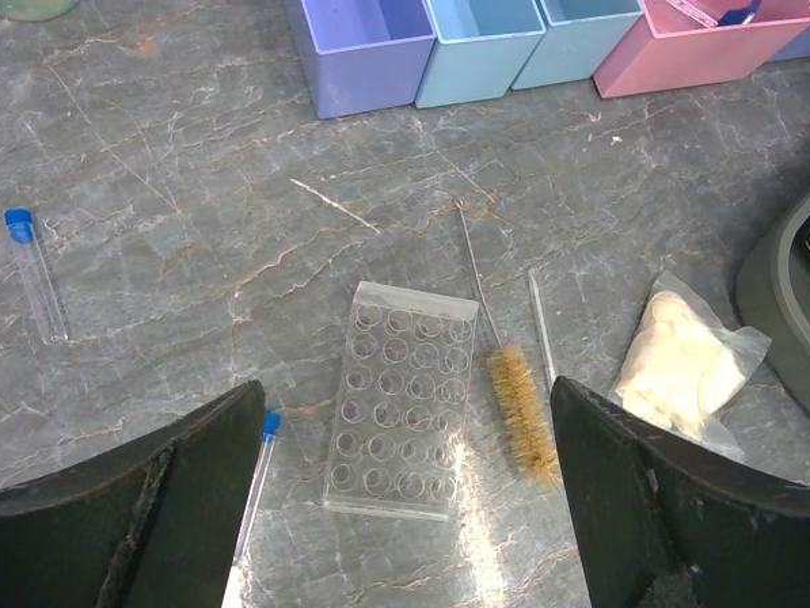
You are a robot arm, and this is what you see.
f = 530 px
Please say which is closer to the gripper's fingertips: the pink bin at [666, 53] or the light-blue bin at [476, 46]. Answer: light-blue bin
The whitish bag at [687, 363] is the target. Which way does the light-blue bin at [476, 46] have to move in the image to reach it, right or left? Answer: right
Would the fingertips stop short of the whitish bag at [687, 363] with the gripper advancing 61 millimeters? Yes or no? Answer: yes
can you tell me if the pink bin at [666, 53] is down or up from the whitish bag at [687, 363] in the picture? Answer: up
